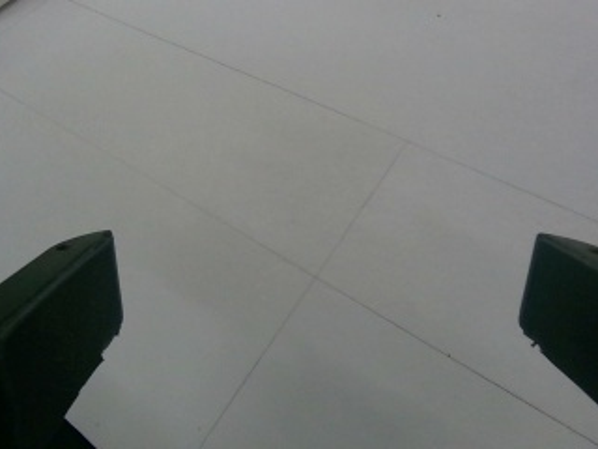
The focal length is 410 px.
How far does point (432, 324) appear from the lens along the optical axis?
176 millimetres

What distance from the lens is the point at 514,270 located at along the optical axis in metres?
0.18

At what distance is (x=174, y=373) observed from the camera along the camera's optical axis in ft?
0.57

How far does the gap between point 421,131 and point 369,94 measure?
0.131ft

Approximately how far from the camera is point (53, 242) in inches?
8.14

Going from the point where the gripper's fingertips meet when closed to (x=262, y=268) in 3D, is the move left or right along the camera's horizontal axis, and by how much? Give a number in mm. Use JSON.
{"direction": "left", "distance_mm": 21}

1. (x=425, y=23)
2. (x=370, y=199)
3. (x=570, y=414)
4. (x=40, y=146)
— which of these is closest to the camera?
(x=570, y=414)

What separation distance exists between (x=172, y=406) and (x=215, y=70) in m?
0.20

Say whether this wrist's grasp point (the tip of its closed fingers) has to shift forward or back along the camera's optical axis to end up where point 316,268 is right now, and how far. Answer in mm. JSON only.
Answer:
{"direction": "forward", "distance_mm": 79}

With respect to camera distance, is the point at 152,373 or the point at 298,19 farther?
the point at 298,19

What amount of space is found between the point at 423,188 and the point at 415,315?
66 millimetres

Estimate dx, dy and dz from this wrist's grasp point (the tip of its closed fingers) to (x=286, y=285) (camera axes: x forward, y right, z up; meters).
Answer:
(0.076, -0.010, -0.022)

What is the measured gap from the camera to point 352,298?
0.603ft

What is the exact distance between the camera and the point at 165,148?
23.2 centimetres

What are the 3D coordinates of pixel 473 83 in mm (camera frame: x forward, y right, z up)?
(240, 101, 82)

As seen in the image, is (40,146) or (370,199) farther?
(40,146)

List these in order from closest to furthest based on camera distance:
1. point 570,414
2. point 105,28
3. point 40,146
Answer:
point 570,414 < point 40,146 < point 105,28

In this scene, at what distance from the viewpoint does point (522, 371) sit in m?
0.17

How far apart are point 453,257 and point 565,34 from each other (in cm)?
17.2

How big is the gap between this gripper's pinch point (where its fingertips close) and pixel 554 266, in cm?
5.6

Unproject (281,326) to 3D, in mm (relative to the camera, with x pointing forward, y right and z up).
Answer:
(179, -8, -45)

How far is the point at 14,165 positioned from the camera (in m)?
0.23

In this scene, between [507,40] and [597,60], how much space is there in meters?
0.05

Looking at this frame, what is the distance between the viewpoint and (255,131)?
0.767ft

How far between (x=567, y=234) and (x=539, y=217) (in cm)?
1.4

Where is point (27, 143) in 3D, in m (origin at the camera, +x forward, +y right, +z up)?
(0.242, -0.168, 0.050)

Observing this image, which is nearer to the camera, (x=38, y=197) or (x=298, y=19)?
(x=38, y=197)
